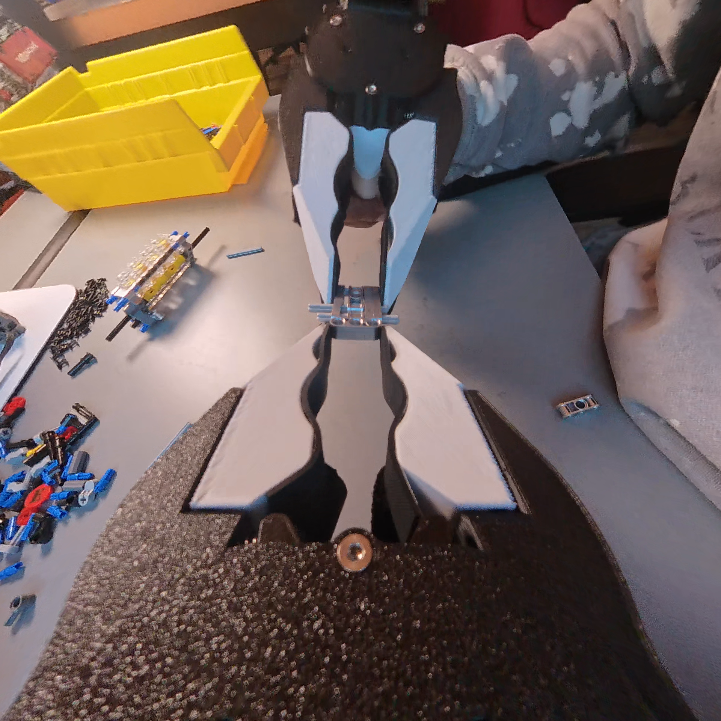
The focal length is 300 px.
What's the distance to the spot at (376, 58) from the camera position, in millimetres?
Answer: It's about 156 millimetres away.
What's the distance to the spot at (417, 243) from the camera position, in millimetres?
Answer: It's about 157 millimetres away.
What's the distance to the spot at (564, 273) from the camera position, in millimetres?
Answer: It's about 240 millimetres away.
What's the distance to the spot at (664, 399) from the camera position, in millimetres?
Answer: It's about 153 millimetres away.
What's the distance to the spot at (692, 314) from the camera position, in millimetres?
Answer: It's about 159 millimetres away.
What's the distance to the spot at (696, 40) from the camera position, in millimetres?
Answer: It's about 205 millimetres away.
